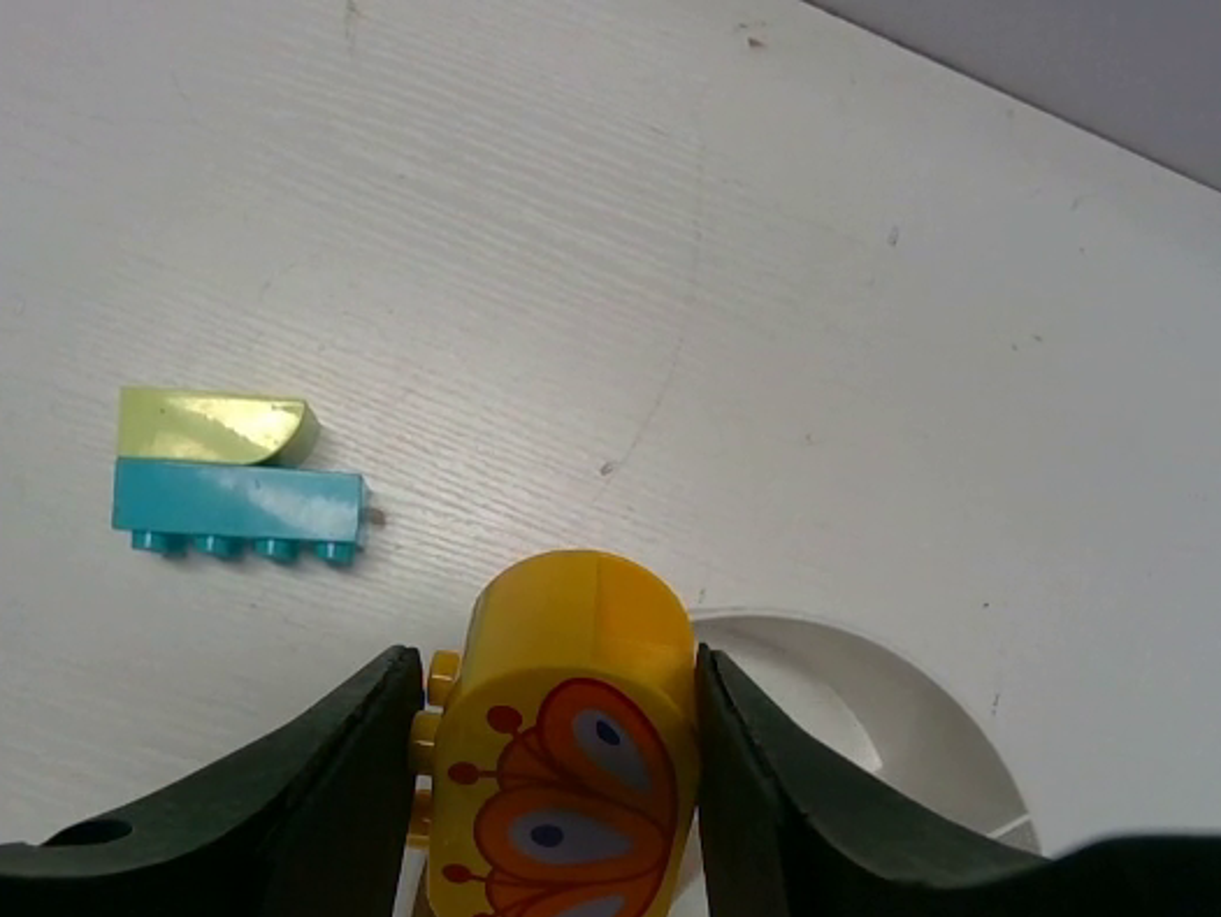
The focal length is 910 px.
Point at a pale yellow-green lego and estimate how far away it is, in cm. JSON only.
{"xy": [212, 428], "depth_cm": 24.3}
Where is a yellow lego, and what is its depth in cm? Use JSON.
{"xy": [558, 755], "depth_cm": 13.3}
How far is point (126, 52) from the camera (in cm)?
27.3
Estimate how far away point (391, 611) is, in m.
0.279
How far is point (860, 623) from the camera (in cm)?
30.5
